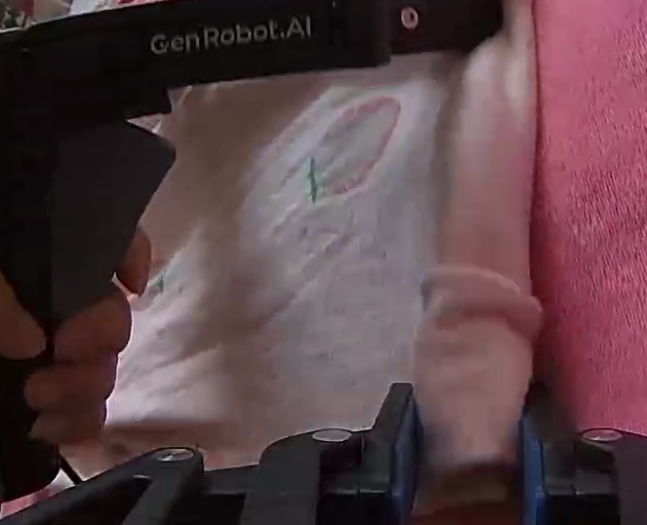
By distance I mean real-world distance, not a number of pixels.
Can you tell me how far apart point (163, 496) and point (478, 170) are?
0.107 m

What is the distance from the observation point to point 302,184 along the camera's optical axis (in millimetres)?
220

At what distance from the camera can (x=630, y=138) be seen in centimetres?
14.3

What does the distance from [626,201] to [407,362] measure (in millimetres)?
57

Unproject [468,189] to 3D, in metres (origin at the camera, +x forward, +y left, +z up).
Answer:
(0.161, -0.032, 0.016)

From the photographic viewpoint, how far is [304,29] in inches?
5.66

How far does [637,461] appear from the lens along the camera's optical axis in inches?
3.35

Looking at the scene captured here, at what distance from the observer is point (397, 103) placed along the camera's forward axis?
196 mm

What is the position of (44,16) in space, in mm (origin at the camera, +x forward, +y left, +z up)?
(1786, 771, 636)

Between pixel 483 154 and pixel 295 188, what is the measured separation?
76 millimetres

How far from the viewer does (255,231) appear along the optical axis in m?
0.238

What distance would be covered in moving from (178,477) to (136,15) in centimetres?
10.0

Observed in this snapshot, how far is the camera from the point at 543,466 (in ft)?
0.307

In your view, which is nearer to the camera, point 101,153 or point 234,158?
point 101,153

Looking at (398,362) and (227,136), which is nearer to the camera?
(398,362)

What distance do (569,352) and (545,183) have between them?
0.133ft

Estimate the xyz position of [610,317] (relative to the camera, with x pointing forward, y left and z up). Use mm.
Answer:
(138, -57, -11)

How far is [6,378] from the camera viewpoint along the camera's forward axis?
0.201 metres

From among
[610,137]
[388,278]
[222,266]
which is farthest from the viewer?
[222,266]

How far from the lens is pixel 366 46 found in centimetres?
14.5

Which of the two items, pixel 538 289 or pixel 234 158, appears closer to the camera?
pixel 538 289

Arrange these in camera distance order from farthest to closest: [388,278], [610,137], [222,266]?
1. [222,266]
2. [388,278]
3. [610,137]

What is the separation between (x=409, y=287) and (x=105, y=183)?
0.312 ft
